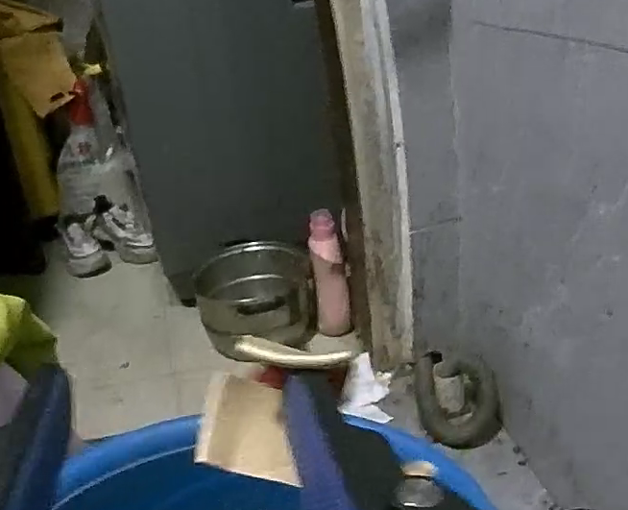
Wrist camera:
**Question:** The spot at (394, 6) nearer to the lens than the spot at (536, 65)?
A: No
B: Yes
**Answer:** A

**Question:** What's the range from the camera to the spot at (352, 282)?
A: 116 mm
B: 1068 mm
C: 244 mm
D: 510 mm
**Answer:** B

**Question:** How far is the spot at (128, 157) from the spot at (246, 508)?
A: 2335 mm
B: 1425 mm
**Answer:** B

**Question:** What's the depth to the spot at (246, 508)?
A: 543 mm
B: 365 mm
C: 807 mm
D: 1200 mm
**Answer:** B

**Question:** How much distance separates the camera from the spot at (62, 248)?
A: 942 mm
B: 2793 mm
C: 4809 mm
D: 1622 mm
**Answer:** D

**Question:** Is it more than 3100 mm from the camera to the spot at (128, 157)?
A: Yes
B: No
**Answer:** B

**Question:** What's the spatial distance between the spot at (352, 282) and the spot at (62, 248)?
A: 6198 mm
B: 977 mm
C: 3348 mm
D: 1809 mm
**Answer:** B

